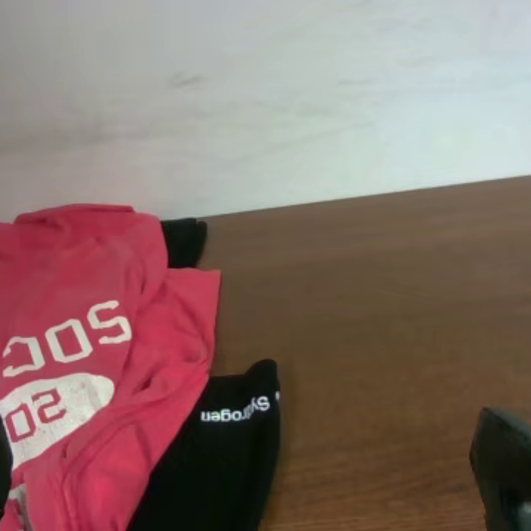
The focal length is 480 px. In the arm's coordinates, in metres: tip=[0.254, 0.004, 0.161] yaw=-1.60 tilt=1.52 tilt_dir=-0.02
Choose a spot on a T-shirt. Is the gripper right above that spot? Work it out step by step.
T-shirt: pixel (71, 337)
Where the gripper would land: below the image
Offset right in the image ≈ -0.154 m
Offset up in the image ≈ 0.236 m
Image right, in the arm's axes = (cos(yaw), sin(yaw)) = (cos(-1.60), sin(-1.60)) = (-0.029, -1.000)
Image up, in the arm's axes = (-sin(yaw), cos(yaw)) = (1.000, -0.029)
Move = offset right × image right + offset up × image up = -0.154 × (-0.029, -1.000) + 0.236 × (1.000, -0.029) = (0.240, 0.147) m
Target = tip + move = (0.254, 0.004) + (0.240, 0.147) = (0.494, 0.151) m
Distance to move = √(0.240² + 0.147²) = 0.281 m
Lined up (within 0.02 m)? 0.281 ≥ 0.02, so no
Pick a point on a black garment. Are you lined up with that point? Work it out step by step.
Black garment: pixel (211, 477)
Where the gripper would land: below the image
Offset right in the image ≈ -0.037 m
Offset up in the image ≈ 0.113 m
Image right, in the arm's axes = (cos(yaw), sin(yaw)) = (cos(-1.60), sin(-1.60)) = (-0.029, -1.000)
Image up, in the arm's axes = (-sin(yaw), cos(yaw)) = (1.000, -0.029)
Move = offset right × image right + offset up × image up = -0.037 × (-0.029, -1.000) + 0.113 × (1.000, -0.029) = (0.114, 0.034) m
Target = tip + move = (0.254, 0.004) + (0.114, 0.034) = (0.368, 0.038) m
Distance to move = √(0.114² + 0.034²) = 0.119 m
Lined up (within 0.02 m)? 0.119 ≥ 0.02, so no
